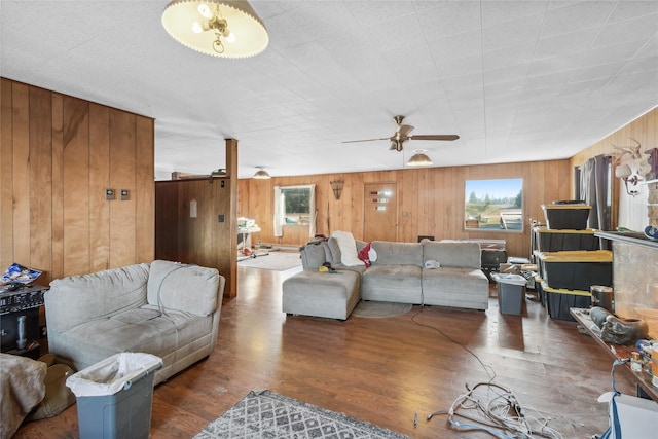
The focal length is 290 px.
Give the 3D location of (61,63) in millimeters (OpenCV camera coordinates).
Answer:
(-2174, -1269, 2385)

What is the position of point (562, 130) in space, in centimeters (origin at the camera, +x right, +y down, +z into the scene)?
(337, -129, 423)

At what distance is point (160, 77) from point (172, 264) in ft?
5.64

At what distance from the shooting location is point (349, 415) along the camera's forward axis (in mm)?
1906

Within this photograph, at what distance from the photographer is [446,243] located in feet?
15.4

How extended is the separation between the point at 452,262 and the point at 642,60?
9.83 ft

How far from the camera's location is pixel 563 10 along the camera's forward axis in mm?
1698

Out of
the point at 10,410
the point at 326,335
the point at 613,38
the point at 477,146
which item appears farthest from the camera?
the point at 477,146

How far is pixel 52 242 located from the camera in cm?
300

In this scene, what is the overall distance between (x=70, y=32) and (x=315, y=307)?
327 cm

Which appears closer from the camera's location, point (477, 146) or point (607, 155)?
point (607, 155)

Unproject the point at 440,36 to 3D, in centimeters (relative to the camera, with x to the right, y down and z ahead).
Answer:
(75, -123, 197)

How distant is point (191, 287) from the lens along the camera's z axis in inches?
101

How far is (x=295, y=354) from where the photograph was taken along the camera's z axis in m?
2.74

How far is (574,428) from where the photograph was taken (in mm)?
1796

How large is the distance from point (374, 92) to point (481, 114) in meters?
1.56

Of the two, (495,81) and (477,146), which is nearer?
(495,81)

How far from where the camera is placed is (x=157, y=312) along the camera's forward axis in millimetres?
2564

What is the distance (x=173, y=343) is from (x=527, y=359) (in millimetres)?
3030

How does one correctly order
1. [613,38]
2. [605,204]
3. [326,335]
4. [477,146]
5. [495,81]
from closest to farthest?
[613,38] → [495,81] → [326,335] → [605,204] → [477,146]

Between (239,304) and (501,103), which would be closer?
(501,103)

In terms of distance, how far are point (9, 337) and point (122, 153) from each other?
2.14 metres

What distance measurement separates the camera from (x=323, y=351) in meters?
2.81
